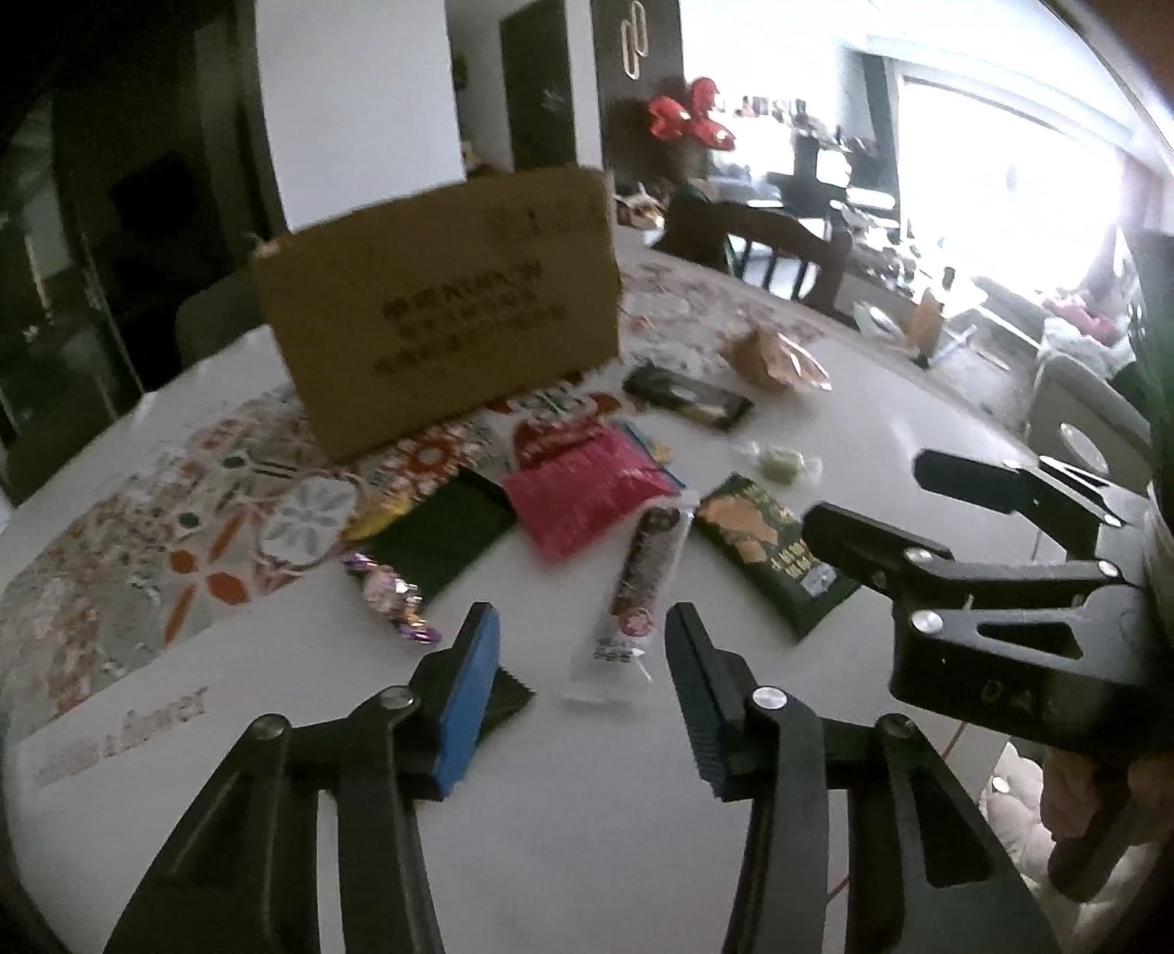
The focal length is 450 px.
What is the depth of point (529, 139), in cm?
253.6
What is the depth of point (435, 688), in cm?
8.1
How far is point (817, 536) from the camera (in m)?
0.12
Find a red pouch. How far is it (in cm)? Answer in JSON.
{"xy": [564, 501], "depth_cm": 21.5}
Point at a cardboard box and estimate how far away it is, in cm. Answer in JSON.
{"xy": [409, 312], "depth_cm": 23.7}
